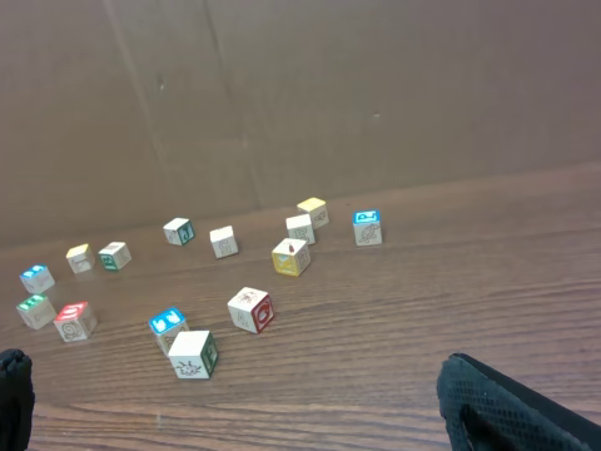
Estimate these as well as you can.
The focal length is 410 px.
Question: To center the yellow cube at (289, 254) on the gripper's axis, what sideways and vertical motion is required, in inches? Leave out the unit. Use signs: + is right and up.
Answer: 1.8, -5.8

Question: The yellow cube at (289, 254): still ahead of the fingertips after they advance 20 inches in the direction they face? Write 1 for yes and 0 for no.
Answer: 0

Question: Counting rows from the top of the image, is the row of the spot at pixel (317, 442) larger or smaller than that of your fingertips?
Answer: larger

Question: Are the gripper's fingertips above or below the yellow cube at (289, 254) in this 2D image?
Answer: below

